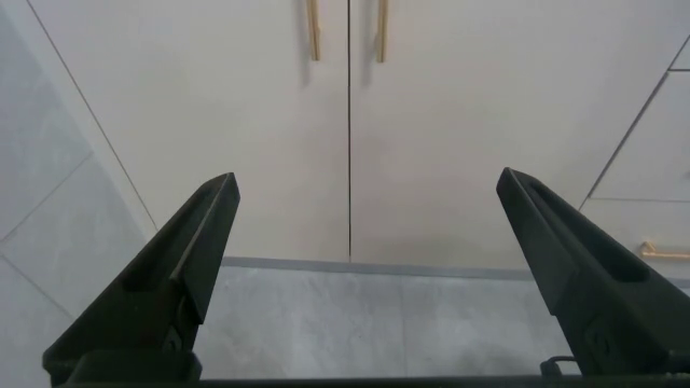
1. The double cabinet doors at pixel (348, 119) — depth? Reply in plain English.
From the look of it, the double cabinet doors at pixel (348, 119) are 47.8 cm from the camera.
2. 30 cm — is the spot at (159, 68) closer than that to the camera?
no
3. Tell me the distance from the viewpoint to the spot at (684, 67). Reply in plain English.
From the look of it, the spot at (684, 67) is 42.0 cm from the camera.
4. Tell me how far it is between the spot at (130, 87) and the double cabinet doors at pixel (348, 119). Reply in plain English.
Between the spot at (130, 87) and the double cabinet doors at pixel (348, 119), the distance is 28.3 cm.
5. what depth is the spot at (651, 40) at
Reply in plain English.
From the lens, the spot at (651, 40) is about 39.8 cm away.
